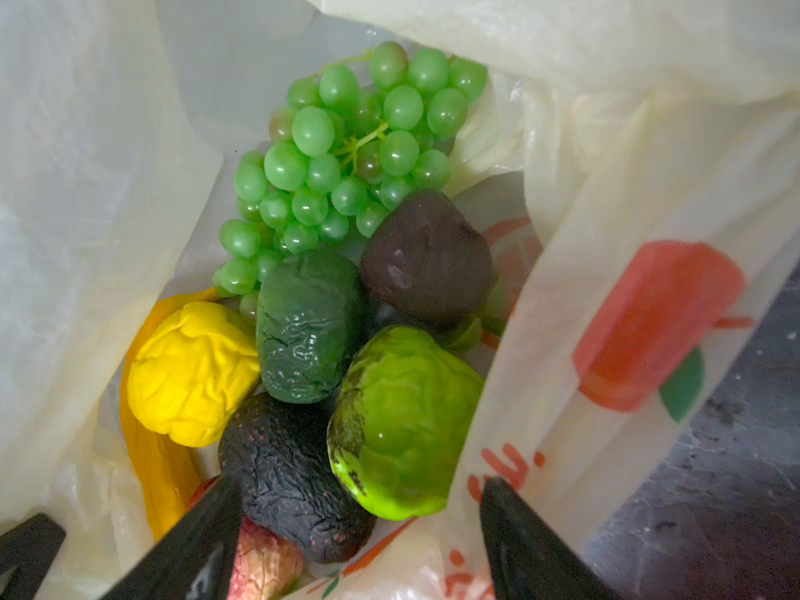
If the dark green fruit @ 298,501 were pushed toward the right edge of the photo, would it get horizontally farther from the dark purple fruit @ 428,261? No.
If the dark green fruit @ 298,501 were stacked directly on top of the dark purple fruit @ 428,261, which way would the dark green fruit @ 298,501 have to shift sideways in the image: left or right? Right.
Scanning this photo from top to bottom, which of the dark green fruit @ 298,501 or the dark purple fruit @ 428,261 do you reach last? The dark green fruit.
